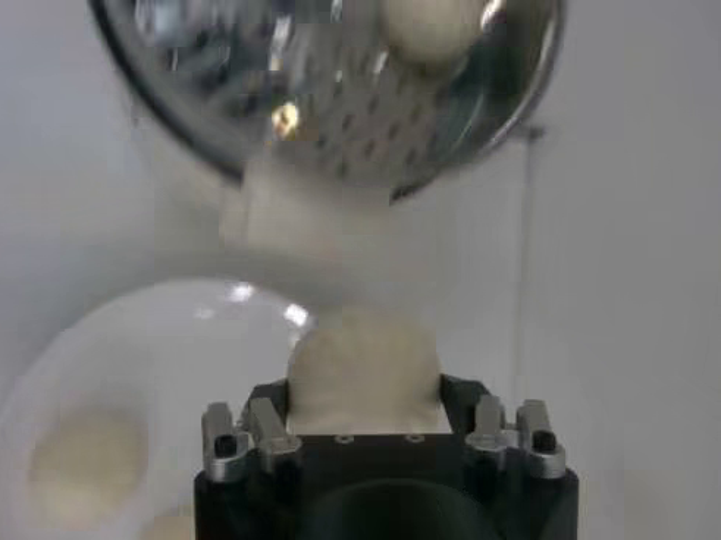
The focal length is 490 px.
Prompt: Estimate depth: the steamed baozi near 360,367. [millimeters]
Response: It's about 220 mm away.

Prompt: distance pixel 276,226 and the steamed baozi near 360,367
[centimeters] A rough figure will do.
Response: They're about 9 cm apart.

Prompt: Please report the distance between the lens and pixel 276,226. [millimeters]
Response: 260 mm.

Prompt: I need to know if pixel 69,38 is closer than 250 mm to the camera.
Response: No.

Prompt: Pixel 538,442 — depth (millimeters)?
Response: 155 mm or so.

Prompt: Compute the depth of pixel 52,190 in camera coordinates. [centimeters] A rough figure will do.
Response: Its depth is about 39 cm.

